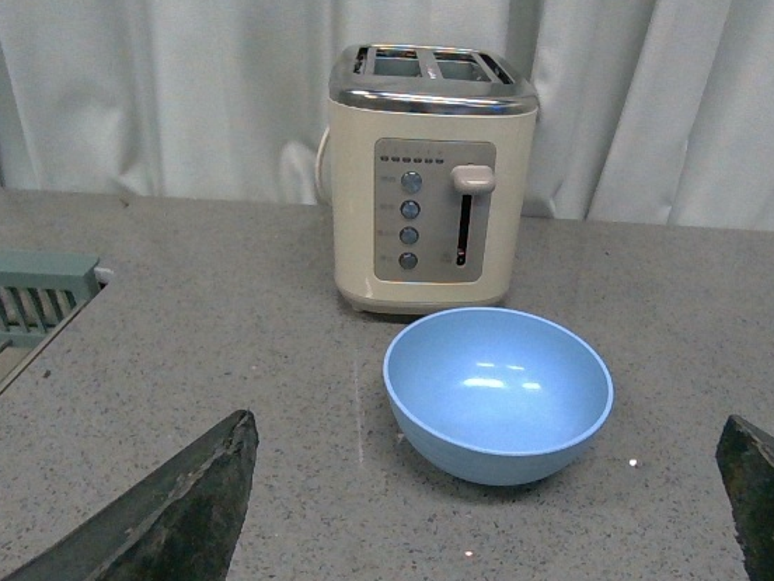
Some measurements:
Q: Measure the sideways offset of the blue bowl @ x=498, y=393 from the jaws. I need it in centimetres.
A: 3.7 right
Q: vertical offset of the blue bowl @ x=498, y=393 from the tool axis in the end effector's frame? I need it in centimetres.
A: 17.1 down
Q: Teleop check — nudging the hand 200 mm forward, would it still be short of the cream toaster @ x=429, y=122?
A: yes
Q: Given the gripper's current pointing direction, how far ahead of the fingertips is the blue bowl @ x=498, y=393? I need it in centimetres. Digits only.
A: 24.1
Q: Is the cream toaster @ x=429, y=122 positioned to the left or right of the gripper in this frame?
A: left
